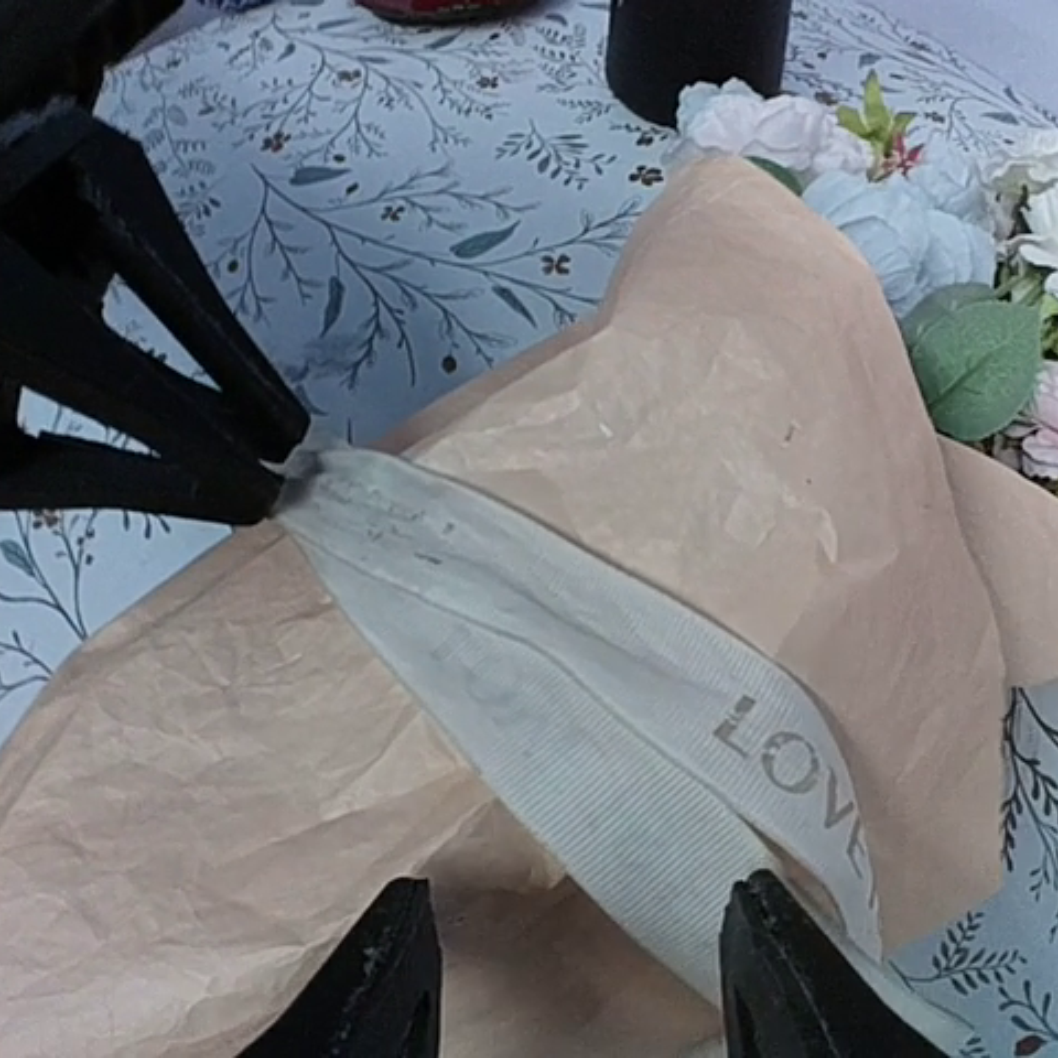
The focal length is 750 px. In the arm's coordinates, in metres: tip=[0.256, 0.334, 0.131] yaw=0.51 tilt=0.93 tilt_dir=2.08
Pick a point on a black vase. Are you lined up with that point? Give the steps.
Black vase: at (666, 45)
Going straight down, the gripper lands at: (579, 906)
Error right in the image ~ 0.051 m
Error up in the image ~ 0.357 m
Image right, in the arm's axes = (cos(yaw), sin(yaw)) = (cos(0.51), sin(0.51)) = (0.873, 0.488)
Image up, in the arm's axes = (-sin(yaw), cos(yaw)) = (-0.488, 0.873)
Move = error right * image right + error up * image up = 0.051 * (0.873, 0.488) + 0.357 * (-0.488, 0.873) = (-0.130, 0.337) m
Target = tip + move = (0.256, 0.334) + (-0.130, 0.337) = (0.126, 0.671) m
Distance to move = sqrt((-0.130)**2 + 0.337**2) = 0.361 m
Lined up (within 0.02 m)? 0.361 >= 0.02, so no
